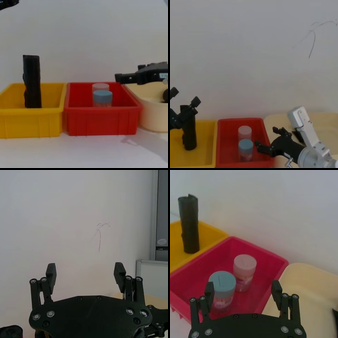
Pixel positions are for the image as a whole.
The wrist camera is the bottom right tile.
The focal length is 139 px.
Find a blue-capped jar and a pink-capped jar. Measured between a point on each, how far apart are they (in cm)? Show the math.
Blue-capped jar: at (222, 285), depth ~ 24.2 cm
Pink-capped jar: at (245, 271), depth ~ 28.7 cm
Offset across the image ~ 4.7 cm
Depth offset = 28.7 - 24.2 = 4.5 cm
Total distance = sqrt(offset across the image**2 + depth offset**2) = sqrt(4.7**2 + 4.5**2) = 6.5 cm
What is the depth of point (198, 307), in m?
0.142
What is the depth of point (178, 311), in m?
0.218
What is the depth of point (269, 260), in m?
0.363
